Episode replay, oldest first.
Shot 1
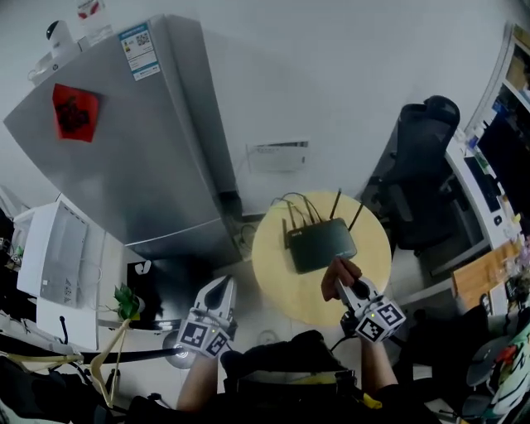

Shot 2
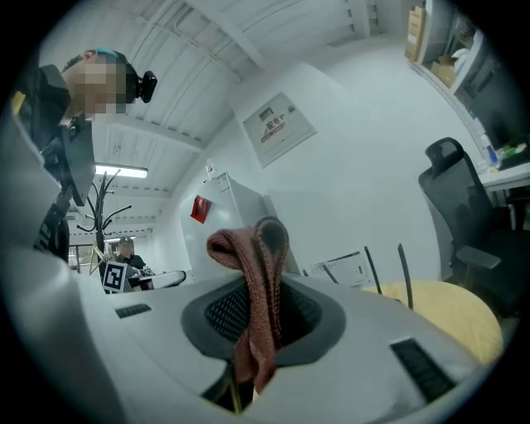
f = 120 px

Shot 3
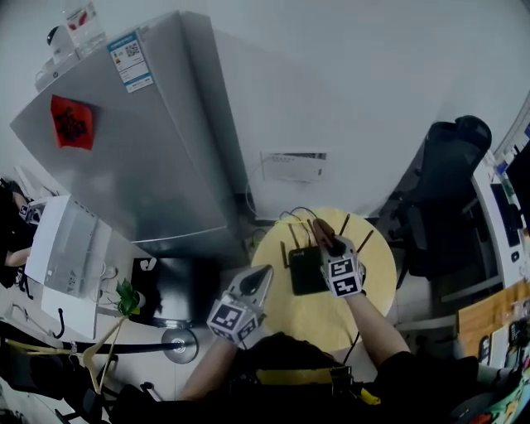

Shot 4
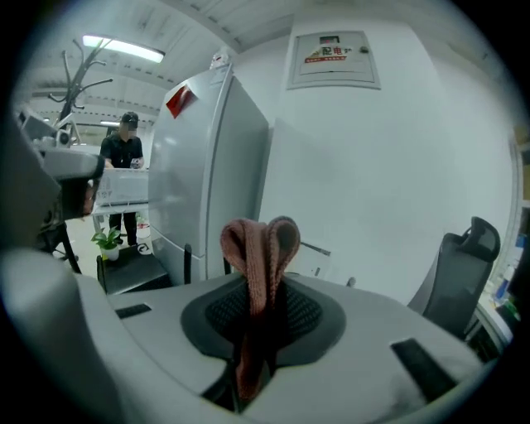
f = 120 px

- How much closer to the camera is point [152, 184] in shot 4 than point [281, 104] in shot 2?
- 11.5 inches
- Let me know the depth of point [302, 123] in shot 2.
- approximately 30.0 inches
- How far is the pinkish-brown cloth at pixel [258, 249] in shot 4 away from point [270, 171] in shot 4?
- approximately 22.8 inches
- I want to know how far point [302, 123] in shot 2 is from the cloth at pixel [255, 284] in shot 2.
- approximately 38.7 inches
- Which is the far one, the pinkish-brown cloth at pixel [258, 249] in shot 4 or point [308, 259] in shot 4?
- point [308, 259] in shot 4
